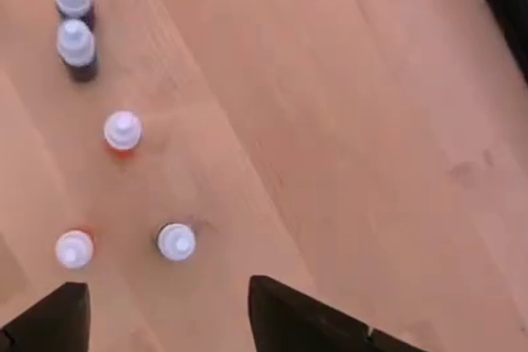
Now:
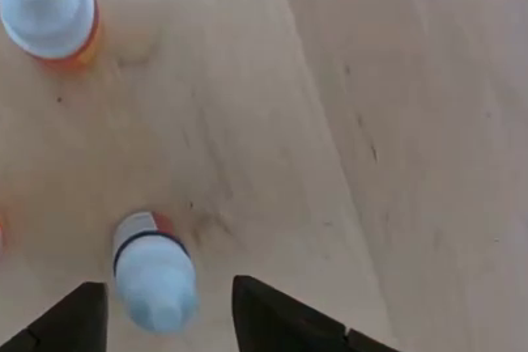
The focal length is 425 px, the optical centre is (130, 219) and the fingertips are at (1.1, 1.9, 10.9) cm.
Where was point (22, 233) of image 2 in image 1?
[107, 236]
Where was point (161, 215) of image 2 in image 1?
[178, 222]
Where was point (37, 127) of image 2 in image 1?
[112, 184]
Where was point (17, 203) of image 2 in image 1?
[103, 223]
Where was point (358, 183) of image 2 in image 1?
[278, 200]
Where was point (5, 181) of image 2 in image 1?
[96, 211]
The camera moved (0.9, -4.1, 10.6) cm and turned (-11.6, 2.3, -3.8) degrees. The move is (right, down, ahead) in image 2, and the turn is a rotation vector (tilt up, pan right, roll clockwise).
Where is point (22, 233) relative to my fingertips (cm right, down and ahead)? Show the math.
Same point in image 1: (107, 236)
Lens distortion: small
With the camera's turn undone = (107, 236) rotated by (11.6, -2.3, 3.8) degrees = (91, 147)
Disparity in y = 147 − 233 = -86 px
Pixels from centre = 147 − 219 = -72 px
Depth = (focal length × move down − pixels from centre × move ahead) / disparity = (425 × (-4.1) − (-72) × 10.6) / (-86) = (-1742.5 − (-763.2)) / (-86) = -979.3 / (-86) = 11.4 cm
Right of the camera = (x − centre x) × depth / focal length = (22 − 130) × 11.4 / 425 = -2.9 cm
Down from the camera = (y − centre y) × depth / focal length = (233 − 219) × 11.4 / 425 = 0.4 cm
From the fingertips = (right, down, depth) − fingertips = (-2.9, 0.4, 11.4) − (1.1, 1.9, 10.9) = (-4.0, -1.5, 0.5) cm
Between the fingers? maybe
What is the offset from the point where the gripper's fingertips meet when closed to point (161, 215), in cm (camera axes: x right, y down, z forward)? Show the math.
Same point in image 1: (178, 222)
Lens distortion: small
With the camera's turn undone = (178, 222) rotated by (11.6, -2.3, 3.8) degrees = (164, 138)
Disparity in y = 138 − 215 = -77 px
Pixels from centre = 138 − 219 = -81 px
Depth = (focal length × move down − pixels from centre × move ahead) / disparity = (425 × (-4.1) − (-81) × 10.6) / (-77) = (-1742.5 − (-858.6)) / (-77) = -883.9 / (-77) = 11.5 cm
Right of the camera = (x − centre x) × depth / focal length = (161 − 130) × 11.5 / 425 = 0.8 cm
Down from the camera = (y − centre y) × depth / focal length = (215 − 219) × 11.5 / 425 = -0.1 cm
From the fingertips = (right, down, depth) − fingertips = (0.8, -0.1, 11.5) − (1.1, 1.9, 10.9) = (-0.3, -2.0, 0.6) cm
Between the fingers? maybe
